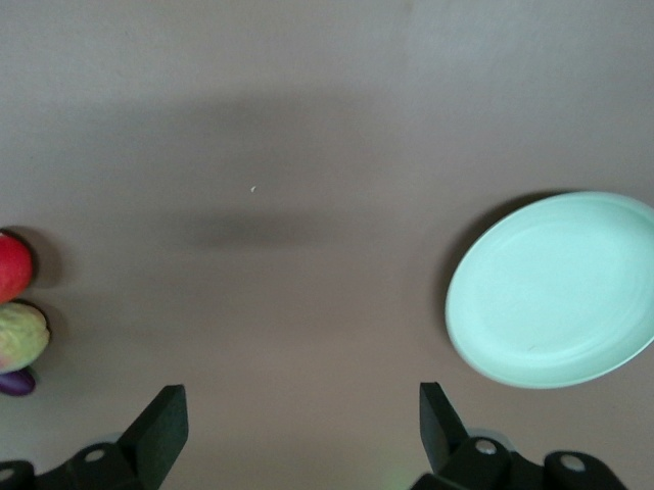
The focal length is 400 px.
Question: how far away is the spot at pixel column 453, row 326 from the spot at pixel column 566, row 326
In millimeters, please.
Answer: 128 mm

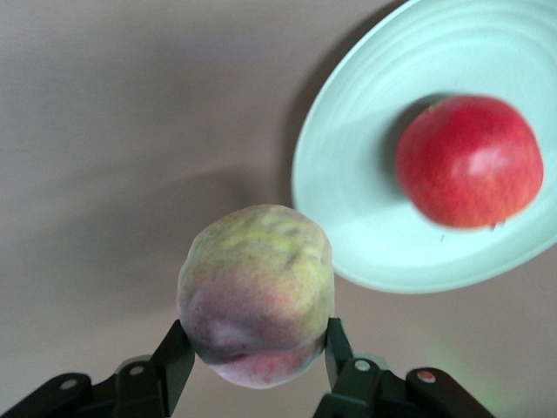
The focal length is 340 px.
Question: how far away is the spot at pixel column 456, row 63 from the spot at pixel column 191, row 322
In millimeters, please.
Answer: 203 mm

